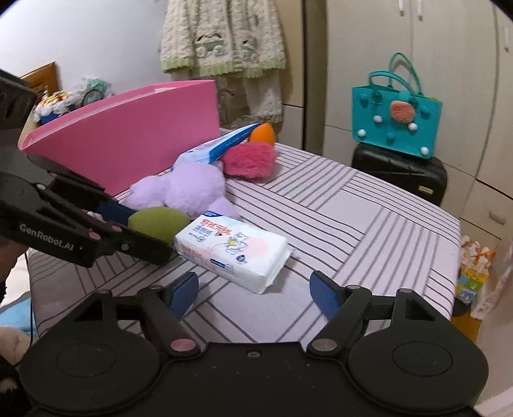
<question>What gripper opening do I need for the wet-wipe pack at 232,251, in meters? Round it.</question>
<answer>0.04 m</answer>
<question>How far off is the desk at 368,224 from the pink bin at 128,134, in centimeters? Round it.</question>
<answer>29 cm</answer>
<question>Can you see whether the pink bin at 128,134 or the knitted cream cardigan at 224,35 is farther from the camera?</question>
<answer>the knitted cream cardigan</answer>
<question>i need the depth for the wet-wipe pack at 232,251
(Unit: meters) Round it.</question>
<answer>0.16 m</answer>
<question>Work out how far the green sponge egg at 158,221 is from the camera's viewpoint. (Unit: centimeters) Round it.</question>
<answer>17 cm</answer>
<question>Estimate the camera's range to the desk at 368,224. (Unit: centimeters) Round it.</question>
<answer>21 cm</answer>
